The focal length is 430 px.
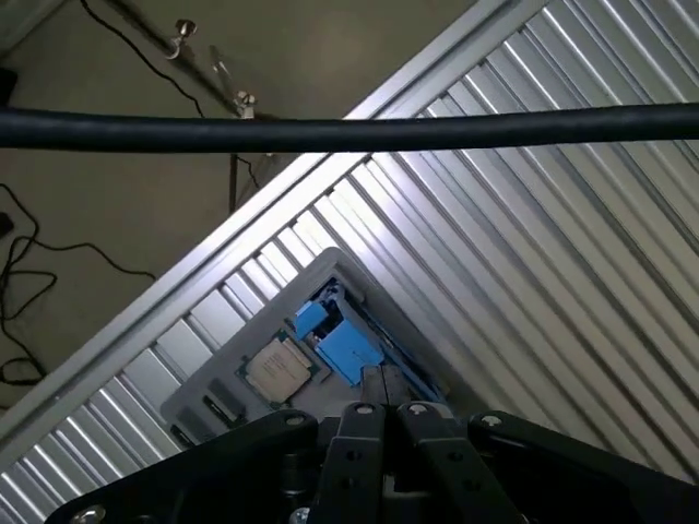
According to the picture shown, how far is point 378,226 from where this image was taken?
34.9 cm

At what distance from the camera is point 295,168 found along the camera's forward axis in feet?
1.14

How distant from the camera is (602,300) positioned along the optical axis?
0.35 metres

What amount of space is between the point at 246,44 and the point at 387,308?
3.618ft

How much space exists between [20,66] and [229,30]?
1.977ft

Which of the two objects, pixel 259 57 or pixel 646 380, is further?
pixel 259 57

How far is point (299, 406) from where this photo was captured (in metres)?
0.35

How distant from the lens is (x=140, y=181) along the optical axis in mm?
1203

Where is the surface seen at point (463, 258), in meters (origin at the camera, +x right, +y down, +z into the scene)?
(0.093, -0.007, 0.348)

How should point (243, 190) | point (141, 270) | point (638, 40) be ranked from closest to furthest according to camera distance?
point (638, 40)
point (243, 190)
point (141, 270)

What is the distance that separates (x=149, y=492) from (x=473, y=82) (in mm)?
352

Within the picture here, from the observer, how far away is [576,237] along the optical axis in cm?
34.4

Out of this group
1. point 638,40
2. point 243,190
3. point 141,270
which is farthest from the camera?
point 141,270

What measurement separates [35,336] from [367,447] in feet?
4.82

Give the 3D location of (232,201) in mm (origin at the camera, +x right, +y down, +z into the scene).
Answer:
(-278, -155, 1021)

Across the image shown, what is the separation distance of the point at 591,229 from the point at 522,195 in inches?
2.43

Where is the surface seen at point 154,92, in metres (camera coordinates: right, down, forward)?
(-0.541, -0.485, 1.185)

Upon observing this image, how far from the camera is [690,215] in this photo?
1.113 ft

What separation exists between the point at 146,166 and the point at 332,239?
1.05m

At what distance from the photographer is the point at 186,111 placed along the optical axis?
3.879 ft

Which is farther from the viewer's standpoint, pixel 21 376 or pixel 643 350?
pixel 21 376

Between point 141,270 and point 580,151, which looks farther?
point 141,270

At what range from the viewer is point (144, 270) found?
1.21m
